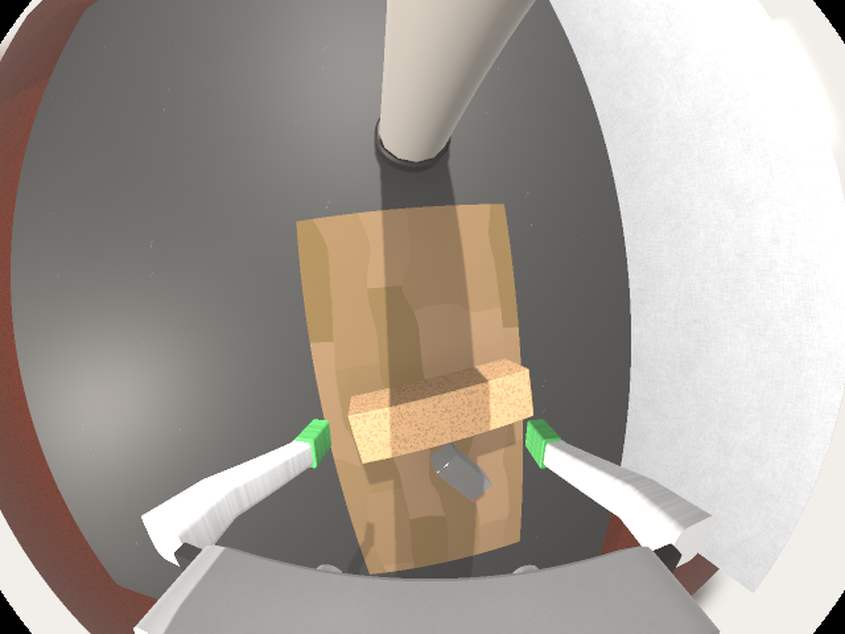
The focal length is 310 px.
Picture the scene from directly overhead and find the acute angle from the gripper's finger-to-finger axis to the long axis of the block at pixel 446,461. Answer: Roughly 47 deg.
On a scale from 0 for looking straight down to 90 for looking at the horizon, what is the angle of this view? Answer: Roughly 10 deg.
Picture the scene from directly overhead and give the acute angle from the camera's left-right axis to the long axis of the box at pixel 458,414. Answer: Roughly 12 deg.
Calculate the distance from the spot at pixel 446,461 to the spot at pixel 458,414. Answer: Roughly 3.0 in.
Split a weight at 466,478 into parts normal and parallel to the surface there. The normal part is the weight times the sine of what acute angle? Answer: Roughly 90 deg.
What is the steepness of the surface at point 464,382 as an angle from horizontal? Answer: Roughly 89 deg.
